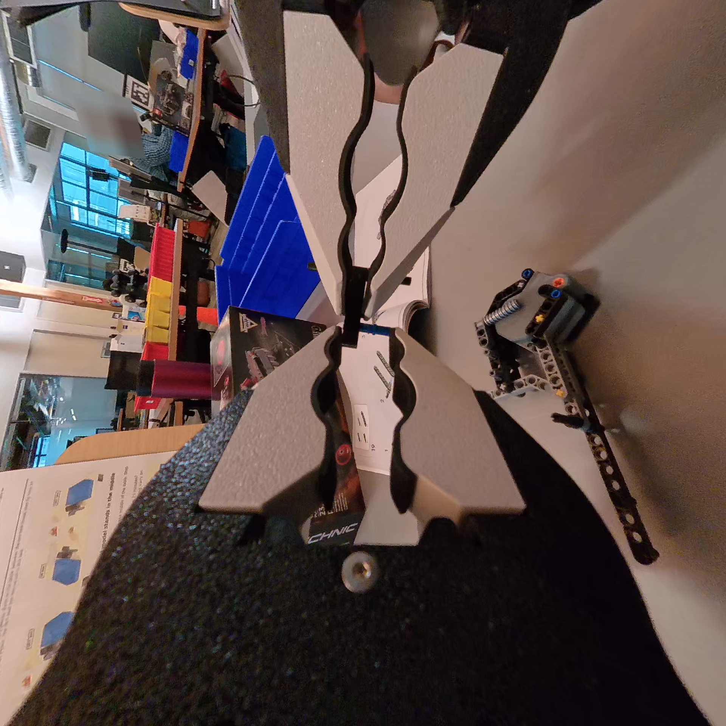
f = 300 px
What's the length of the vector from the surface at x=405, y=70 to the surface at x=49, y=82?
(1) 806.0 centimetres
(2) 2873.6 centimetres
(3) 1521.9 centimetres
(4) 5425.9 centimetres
1
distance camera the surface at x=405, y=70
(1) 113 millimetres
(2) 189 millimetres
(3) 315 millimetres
1
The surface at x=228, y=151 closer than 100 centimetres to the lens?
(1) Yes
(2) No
2
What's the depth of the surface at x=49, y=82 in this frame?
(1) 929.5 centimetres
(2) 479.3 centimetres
2
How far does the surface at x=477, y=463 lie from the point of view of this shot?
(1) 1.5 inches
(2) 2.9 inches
2
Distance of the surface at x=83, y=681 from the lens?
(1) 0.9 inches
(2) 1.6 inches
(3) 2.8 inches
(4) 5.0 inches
2
